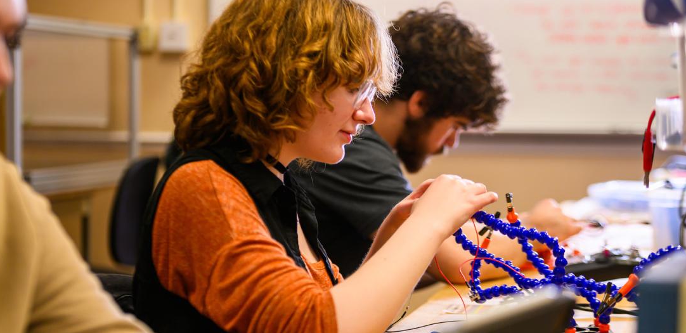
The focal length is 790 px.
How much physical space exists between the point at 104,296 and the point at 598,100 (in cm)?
262

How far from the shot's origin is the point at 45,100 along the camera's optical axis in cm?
321

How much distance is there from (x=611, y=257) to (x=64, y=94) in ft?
7.98

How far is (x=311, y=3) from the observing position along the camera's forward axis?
1138 mm

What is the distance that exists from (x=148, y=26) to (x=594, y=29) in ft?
5.99

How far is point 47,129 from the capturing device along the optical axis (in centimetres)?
327

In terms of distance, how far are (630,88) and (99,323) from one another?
2.70m

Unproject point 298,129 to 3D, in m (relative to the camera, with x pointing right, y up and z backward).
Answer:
(-0.06, 0.05, -1.12)

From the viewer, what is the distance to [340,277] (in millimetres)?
1310

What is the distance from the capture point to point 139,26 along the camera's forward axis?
3374 mm

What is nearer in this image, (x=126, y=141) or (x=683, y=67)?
(x=683, y=67)

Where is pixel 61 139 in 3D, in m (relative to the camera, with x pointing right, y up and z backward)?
(-1.21, 0.11, -3.34)

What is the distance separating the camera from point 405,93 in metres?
1.87

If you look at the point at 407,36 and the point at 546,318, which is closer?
the point at 546,318

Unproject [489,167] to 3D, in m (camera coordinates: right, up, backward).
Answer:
(0.59, -0.01, -3.20)

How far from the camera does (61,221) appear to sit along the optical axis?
10.9 feet

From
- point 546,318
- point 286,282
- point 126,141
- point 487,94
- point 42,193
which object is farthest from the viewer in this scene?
point 126,141

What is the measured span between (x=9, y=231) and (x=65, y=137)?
108 inches

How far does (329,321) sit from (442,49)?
106 cm

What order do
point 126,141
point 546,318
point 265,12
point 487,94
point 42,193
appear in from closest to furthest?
point 546,318, point 265,12, point 487,94, point 42,193, point 126,141

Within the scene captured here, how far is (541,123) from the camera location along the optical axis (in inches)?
124

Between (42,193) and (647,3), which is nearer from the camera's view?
(647,3)

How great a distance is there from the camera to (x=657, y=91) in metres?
3.07
